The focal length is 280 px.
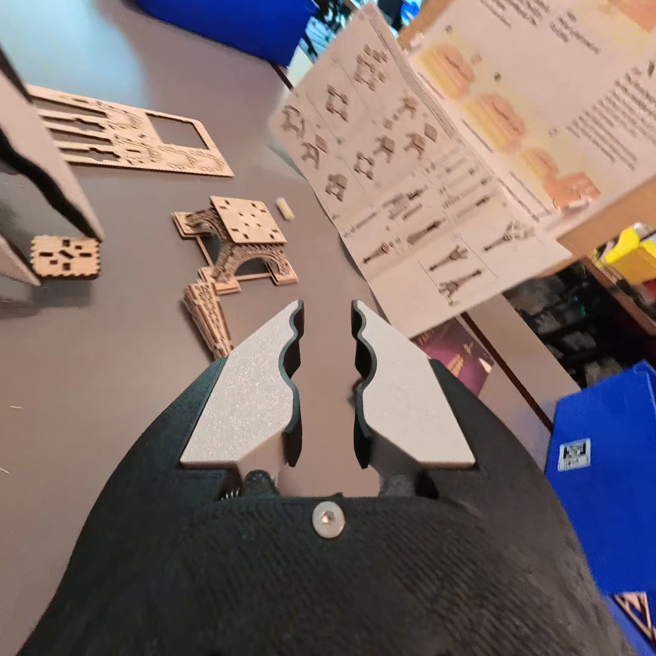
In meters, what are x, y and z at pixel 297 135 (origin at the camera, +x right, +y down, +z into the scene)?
(-0.038, -0.245, 0.350)

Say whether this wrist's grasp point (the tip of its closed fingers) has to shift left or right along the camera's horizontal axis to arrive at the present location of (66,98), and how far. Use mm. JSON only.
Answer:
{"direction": "left", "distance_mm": 225}

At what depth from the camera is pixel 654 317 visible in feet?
3.747

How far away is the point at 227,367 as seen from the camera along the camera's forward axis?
89mm

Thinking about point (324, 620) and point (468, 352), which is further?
point (468, 352)

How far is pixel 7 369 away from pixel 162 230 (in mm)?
132

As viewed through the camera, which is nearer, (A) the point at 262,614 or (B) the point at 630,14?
(A) the point at 262,614

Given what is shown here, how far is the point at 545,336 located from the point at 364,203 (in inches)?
73.85

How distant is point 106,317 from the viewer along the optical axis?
169 millimetres

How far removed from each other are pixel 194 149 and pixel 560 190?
374mm

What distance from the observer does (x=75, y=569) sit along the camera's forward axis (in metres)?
0.047

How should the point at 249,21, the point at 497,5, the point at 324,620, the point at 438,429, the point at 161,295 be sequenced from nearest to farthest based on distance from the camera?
the point at 324,620, the point at 438,429, the point at 161,295, the point at 497,5, the point at 249,21

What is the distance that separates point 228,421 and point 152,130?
1.080 feet

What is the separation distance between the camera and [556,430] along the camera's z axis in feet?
1.116

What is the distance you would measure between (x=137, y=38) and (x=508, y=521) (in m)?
0.566

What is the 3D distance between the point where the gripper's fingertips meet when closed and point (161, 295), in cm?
12.4

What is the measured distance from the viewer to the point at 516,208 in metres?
0.276

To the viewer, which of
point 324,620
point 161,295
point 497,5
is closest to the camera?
point 324,620

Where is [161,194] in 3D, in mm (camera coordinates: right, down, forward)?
(-144, -115, 238)

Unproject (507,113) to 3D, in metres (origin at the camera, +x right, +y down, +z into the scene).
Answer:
(0.191, -0.228, 0.292)

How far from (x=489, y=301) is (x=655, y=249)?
4.989ft

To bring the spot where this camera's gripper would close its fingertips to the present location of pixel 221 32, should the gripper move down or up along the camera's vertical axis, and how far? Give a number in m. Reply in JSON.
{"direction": "up", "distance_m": 0.467}

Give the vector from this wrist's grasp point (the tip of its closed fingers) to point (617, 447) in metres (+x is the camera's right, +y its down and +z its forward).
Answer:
(0.267, 0.125, 0.101)

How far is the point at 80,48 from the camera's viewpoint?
0.282 metres

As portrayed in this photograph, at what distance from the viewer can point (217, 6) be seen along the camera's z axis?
417 millimetres

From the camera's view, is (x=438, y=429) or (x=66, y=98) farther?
(x=66, y=98)

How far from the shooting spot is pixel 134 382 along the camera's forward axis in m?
0.159
